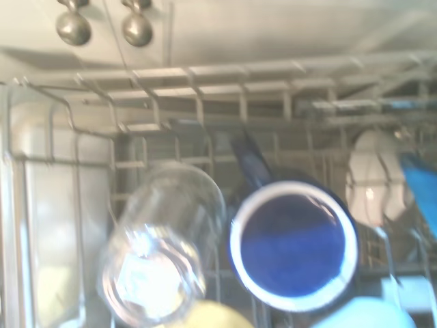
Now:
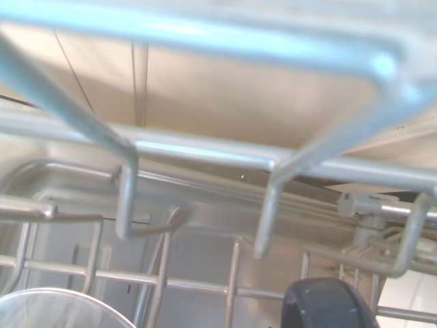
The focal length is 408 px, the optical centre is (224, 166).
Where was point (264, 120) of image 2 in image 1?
[252, 72]
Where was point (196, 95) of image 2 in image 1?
[204, 65]
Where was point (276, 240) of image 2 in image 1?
[276, 151]
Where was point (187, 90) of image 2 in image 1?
[197, 64]
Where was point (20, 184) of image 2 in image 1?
[123, 138]
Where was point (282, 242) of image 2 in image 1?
[280, 152]
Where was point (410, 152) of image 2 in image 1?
[354, 72]
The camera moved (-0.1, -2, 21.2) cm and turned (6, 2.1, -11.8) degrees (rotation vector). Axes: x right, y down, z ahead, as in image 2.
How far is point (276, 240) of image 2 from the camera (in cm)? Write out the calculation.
Match in image 1: (276, 151)
Lens distortion: small
Without the rotation = (276, 151) rotated by (-6, -2.1, 11.8) degrees = (259, 203)
Disparity in y = 203 - 240 = -37 px
Pixels from centre = 203 - 166 = 37 px
Depth = (focal length * move down - pixels from centre * move ahead) / disparity = (408 * (-2) - 37 * 21.2) / (-37) = (-816 - 784.4) / (-37) = -1600.4 / (-37) = 43.3 cm
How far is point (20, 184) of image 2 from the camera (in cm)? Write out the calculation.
Match in image 1: (123, 138)
Lens distortion: small
Without the rotation = (123, 138) rotated by (-6, -2.1, 11.8) degrees = (111, 159)
Disparity in x = 111 - 20 = 91 px
Pixels from centre = 111 - 224 = -113 px
Depth = (focal length * move right - pixels from centre * move ahead) / disparity = (408 * (-0.1) - (-113) * 21.2) / 91 = (-40.8 - (-2395.6)) / 91 = 2354.8 / 91 = 25.9 cm
